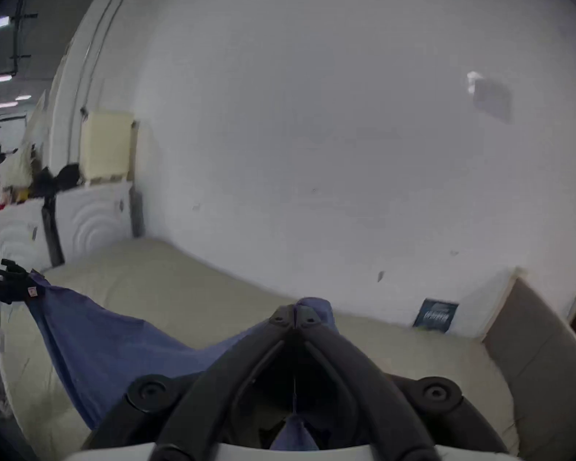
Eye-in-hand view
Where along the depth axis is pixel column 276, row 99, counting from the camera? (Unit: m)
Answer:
0.754
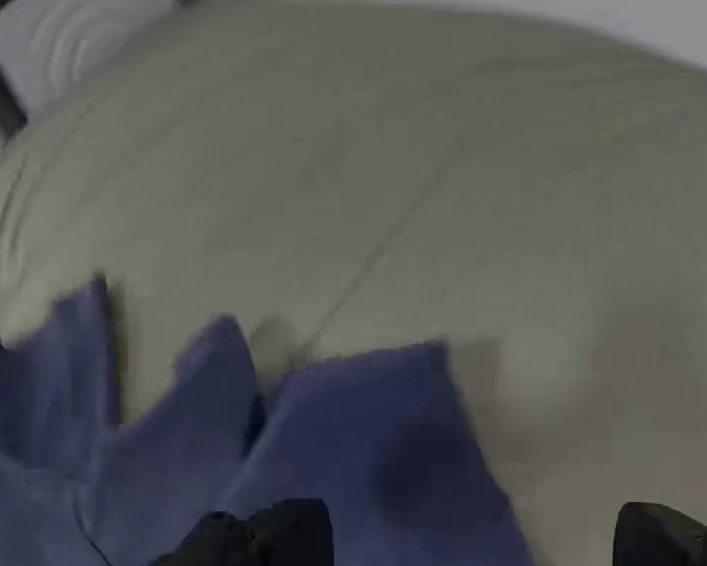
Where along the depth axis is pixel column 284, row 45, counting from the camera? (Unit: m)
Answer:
0.477
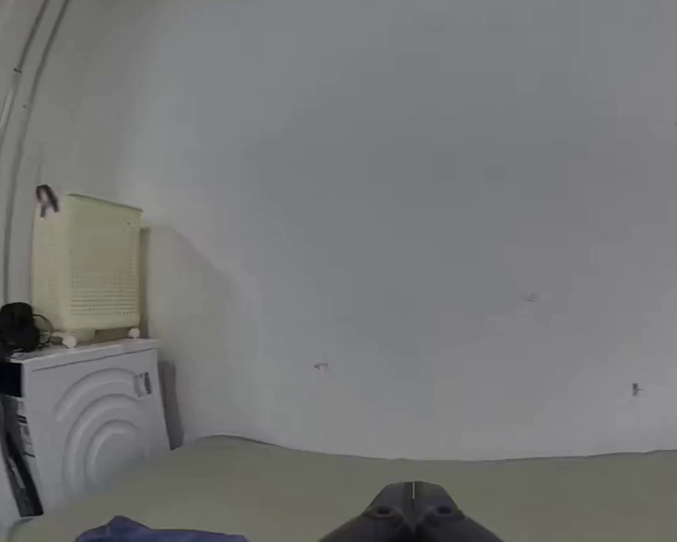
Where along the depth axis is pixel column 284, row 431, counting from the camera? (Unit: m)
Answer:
1.252
